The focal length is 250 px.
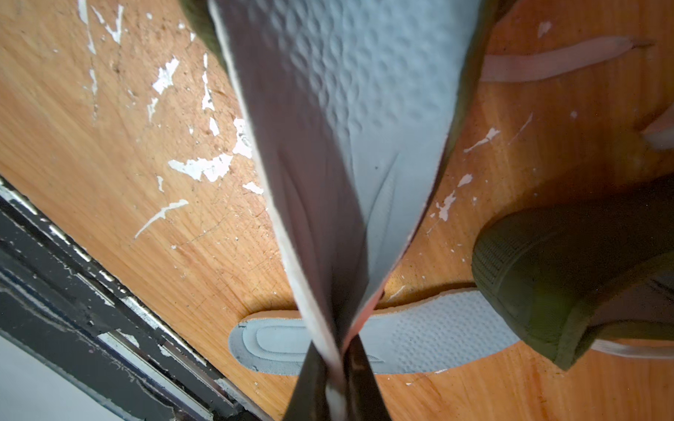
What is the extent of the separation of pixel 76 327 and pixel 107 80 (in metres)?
0.203

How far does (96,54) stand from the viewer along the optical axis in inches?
5.01

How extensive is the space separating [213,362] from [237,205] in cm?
15.7

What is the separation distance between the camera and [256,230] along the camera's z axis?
0.569 feet

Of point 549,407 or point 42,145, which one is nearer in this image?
point 42,145

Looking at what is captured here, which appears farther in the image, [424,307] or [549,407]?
[549,407]

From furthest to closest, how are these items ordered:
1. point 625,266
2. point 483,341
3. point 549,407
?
point 549,407 > point 483,341 > point 625,266

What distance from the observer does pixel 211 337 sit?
0.219 m

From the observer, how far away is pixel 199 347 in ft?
0.732

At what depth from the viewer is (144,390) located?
24.5cm

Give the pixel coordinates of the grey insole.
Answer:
(354,102)

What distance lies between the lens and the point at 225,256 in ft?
0.599

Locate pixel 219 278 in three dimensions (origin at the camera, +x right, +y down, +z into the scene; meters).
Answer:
(-0.090, 0.048, 0.191)

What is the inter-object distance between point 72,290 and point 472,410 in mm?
386

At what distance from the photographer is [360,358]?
0.264 feet

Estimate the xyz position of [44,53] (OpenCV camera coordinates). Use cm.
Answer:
(-15.4, -7.7, 12.7)

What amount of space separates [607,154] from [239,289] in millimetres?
263

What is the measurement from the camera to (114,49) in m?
0.127
